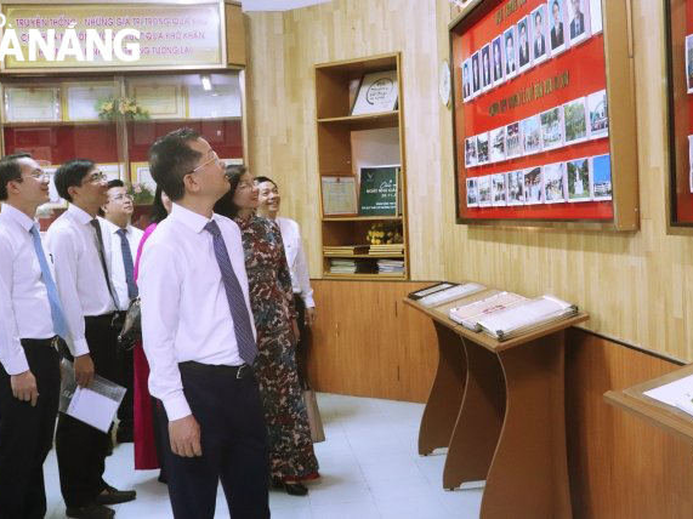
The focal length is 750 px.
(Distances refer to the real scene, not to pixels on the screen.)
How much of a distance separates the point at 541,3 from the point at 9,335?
2.38 m

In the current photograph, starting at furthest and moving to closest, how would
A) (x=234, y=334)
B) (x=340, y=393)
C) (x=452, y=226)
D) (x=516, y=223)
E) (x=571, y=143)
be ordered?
(x=340, y=393)
(x=452, y=226)
(x=516, y=223)
(x=571, y=143)
(x=234, y=334)

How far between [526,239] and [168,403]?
1.91 metres

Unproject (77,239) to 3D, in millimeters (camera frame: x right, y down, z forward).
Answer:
(-1203, -89, 3385)

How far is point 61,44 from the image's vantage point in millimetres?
5634

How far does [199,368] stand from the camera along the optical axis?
84.7 inches

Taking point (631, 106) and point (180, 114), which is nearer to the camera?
point (631, 106)

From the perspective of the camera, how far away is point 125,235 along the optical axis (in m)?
4.72

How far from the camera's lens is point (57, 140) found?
594 cm

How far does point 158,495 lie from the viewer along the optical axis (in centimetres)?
375

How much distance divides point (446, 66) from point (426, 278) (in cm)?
146

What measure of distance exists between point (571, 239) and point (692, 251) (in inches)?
32.1

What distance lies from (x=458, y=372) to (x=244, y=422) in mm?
2074

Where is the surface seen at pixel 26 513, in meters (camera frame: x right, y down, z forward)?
(-1.32, 1.05, 3.13)

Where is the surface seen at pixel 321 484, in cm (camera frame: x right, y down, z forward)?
(-13, 113, 377)

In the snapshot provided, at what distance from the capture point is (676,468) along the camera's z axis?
2237 millimetres

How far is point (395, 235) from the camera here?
5.44 meters

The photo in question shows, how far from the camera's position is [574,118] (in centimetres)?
269

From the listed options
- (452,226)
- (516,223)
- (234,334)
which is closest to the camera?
(234,334)

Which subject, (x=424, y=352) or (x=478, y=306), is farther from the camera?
(x=424, y=352)

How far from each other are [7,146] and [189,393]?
4.51 metres

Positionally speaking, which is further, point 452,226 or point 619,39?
point 452,226

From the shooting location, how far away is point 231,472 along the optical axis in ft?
7.40
